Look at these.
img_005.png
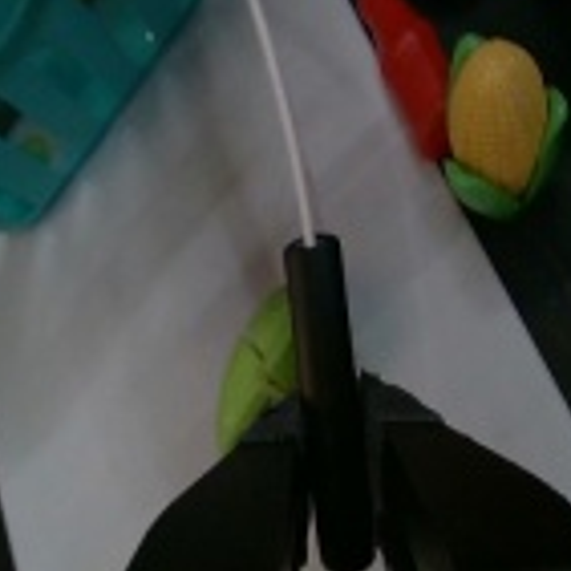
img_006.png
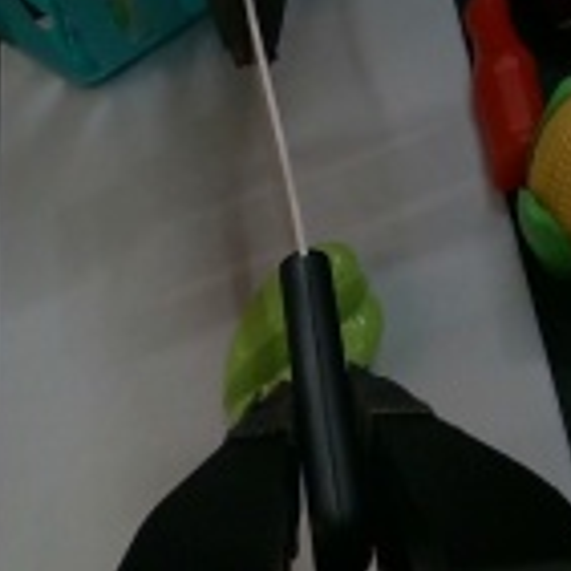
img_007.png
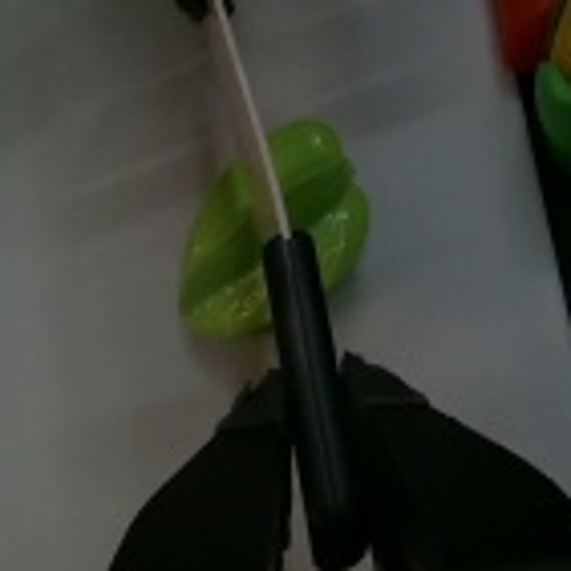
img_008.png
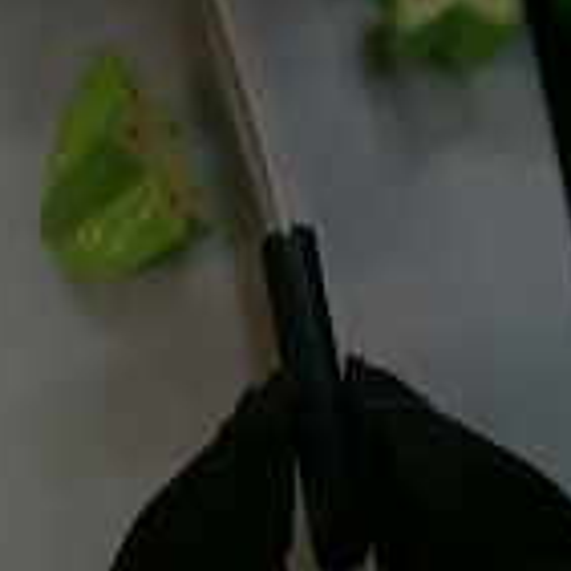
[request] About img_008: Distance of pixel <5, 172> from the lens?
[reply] I'd say 225 millimeters.
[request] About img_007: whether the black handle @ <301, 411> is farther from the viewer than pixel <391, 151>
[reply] No.
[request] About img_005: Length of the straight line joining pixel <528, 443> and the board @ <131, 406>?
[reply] My estimate is 202 millimeters.
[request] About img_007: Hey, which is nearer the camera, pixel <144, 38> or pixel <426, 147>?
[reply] Pixel <426, 147> is closer.
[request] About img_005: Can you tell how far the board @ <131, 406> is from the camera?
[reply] Estimated at 344 millimeters.
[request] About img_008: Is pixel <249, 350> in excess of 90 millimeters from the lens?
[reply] Yes.
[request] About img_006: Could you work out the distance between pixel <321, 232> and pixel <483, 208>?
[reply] The distance is about 78 millimeters.
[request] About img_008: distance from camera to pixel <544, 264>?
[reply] The camera is 186 millimeters from pixel <544, 264>.
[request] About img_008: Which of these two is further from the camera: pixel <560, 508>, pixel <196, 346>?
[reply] Pixel <196, 346> is more distant.
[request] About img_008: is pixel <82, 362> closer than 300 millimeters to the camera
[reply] Yes.
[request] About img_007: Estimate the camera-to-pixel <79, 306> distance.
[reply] Looks like 276 millimeters.
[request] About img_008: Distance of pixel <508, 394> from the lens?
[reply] About 182 millimeters from the camera.
